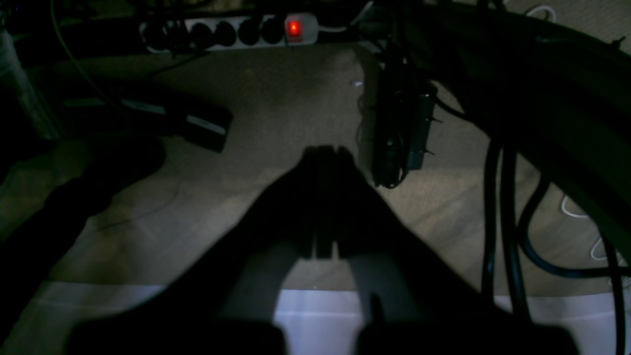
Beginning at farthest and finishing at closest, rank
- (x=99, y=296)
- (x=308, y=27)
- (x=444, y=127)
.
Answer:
(x=99, y=296), (x=444, y=127), (x=308, y=27)

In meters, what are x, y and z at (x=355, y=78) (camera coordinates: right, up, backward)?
(0.074, 0.222, -0.581)

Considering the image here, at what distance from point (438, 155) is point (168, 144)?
691 mm

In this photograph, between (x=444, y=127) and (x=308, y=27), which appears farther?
(x=444, y=127)

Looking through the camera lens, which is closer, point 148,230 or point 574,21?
point 574,21

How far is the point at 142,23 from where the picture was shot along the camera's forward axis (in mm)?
495

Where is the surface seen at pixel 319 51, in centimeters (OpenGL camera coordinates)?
(-0.4, 26.6, -55.3)

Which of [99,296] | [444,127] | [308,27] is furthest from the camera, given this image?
[99,296]

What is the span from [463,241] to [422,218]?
184mm

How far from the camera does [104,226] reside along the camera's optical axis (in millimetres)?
826

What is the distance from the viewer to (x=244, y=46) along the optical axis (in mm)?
501

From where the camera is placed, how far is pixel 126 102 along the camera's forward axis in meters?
0.57

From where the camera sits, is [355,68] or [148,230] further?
[148,230]

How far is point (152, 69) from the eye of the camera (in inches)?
22.69

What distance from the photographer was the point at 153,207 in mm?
782

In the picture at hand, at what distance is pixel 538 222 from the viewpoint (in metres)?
0.87

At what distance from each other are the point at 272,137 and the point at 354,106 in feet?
0.69

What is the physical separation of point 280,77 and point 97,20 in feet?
1.16

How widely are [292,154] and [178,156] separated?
295 mm

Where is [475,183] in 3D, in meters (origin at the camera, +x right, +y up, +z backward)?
(0.436, -0.008, -0.753)

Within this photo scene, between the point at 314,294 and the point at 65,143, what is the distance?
2.875ft

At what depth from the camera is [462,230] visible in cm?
85.3

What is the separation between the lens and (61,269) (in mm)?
948
